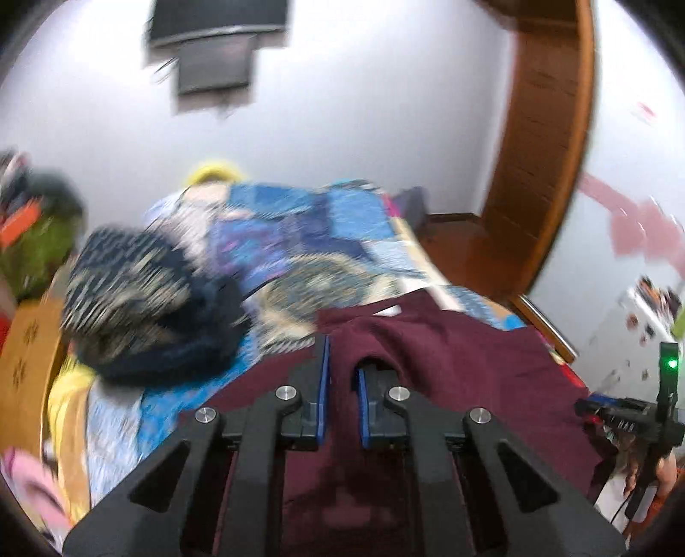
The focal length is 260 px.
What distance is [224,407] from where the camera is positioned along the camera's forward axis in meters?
0.216

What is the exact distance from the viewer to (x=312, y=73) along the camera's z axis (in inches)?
43.07

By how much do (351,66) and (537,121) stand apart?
4.648ft

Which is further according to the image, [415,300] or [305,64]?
[305,64]

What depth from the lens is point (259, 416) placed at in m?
0.064

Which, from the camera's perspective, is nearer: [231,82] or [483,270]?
[231,82]

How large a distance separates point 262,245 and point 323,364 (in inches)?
19.10

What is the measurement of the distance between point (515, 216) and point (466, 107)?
933mm

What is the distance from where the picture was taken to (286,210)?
0.693m

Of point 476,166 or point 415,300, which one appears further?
point 476,166

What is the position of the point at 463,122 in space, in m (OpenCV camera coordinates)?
(0.912, -1.172, 1.605)

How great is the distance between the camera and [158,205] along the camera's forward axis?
0.553 meters

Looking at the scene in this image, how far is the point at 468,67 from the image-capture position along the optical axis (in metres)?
1.316

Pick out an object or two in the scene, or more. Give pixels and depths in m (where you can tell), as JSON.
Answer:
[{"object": "large maroon garment", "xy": [463, 369]}, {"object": "wooden door", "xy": [544, 142], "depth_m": 1.312}]

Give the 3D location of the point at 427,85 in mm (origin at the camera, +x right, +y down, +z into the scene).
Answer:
(549, -1262, 1343)

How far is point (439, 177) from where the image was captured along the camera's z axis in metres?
1.845

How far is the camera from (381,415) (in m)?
0.069

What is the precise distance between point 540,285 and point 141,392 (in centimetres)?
162.0
